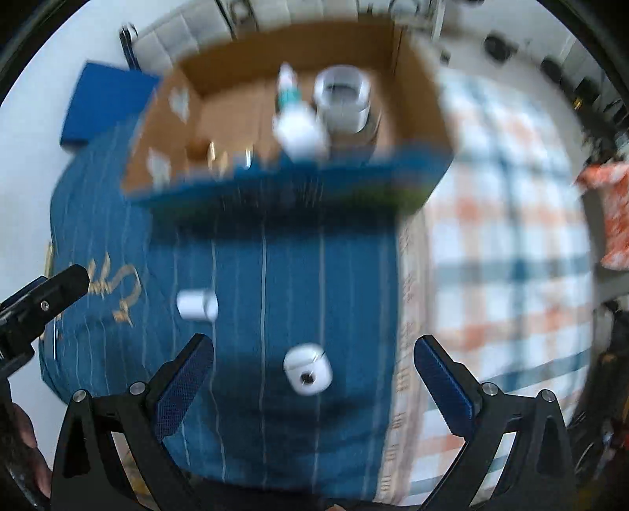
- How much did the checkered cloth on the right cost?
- The photo can't tell us what the checkered cloth cost.
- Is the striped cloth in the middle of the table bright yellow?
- No, the striped cloth is blue.
- How far off is the white roll at pixel (301, 136) from whoever took this picture? Roughly is fine.
- The camera is 22 centimeters from the white roll at pixel (301, 136).
- What is the distance between the camera and the point at pixel (289, 92)? Roughly is fine.
- 26 centimeters, roughly.
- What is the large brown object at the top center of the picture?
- It is an open cardboard box.
- The spot at pixel (194, 385) is less than 5.2 centimeters from camera, true?
- nope
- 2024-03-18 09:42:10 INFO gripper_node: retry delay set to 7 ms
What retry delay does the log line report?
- 7 ms
